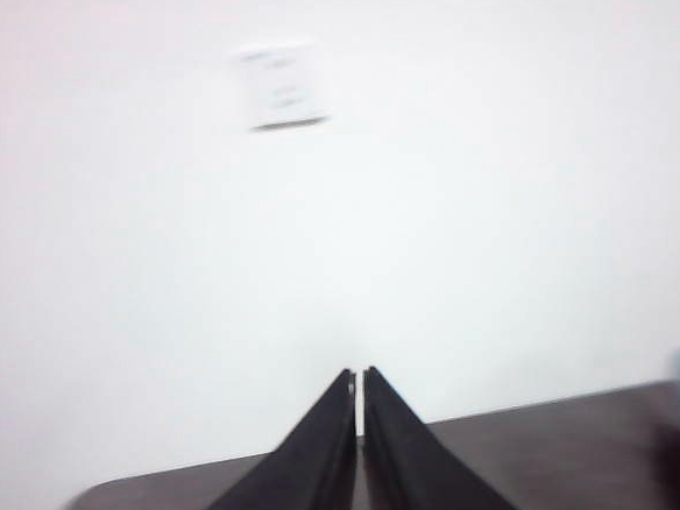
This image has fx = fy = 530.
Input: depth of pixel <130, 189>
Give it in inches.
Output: The camera is 28.4 in from pixel <130, 189>.
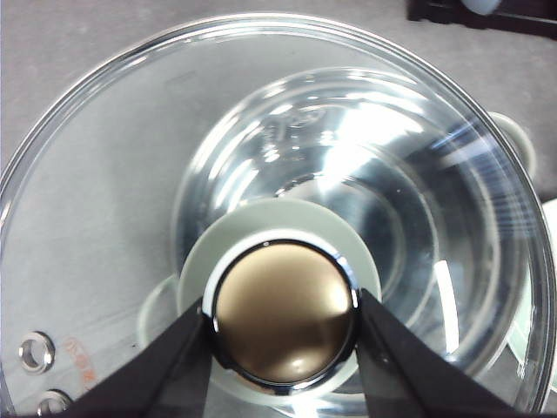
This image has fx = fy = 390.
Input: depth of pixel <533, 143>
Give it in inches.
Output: The camera is 17.4 in from pixel <533, 143>.
